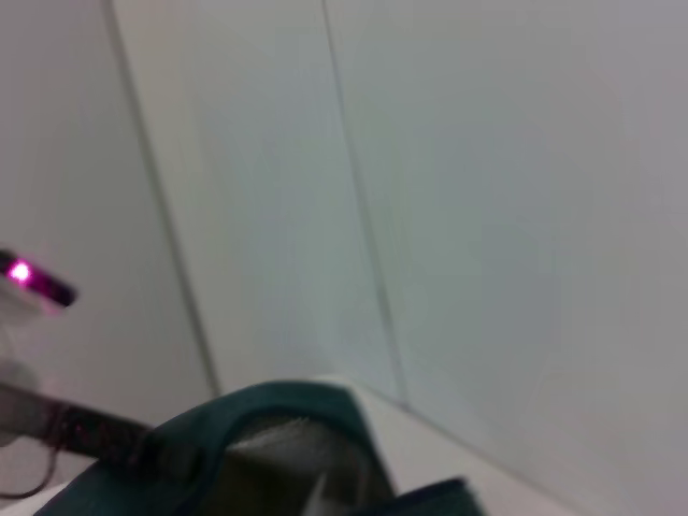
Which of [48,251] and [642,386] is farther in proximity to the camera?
[48,251]

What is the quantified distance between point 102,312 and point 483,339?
1.090m

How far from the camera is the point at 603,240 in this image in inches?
16.60

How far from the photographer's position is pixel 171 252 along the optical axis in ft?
4.775

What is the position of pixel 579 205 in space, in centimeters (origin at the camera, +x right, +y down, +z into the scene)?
(14.9, -3.6, 42.7)

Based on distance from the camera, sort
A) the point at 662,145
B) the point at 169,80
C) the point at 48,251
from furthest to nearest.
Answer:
the point at 48,251, the point at 169,80, the point at 662,145

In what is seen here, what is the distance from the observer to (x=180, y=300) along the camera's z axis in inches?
58.53

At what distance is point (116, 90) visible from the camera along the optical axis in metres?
1.346

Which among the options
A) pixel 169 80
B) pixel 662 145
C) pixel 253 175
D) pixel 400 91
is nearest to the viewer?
pixel 662 145

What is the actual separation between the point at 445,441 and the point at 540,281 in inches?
8.94

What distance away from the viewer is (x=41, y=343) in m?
1.400

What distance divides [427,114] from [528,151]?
0.104 metres

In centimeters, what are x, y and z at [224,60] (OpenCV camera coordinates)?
(-15.9, -25.0, 81.9)

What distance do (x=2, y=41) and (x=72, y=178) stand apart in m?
0.285

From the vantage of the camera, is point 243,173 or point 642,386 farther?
point 243,173

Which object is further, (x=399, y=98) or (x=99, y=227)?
(x=99, y=227)

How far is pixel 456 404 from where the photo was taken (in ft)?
2.089

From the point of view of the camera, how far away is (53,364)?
4.654 feet

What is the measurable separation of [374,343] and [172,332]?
878 mm

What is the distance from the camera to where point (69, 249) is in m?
1.380

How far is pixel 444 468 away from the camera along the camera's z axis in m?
0.597

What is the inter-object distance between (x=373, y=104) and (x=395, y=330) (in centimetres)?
24.0

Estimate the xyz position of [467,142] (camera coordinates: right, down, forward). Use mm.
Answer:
(88, -89, 494)
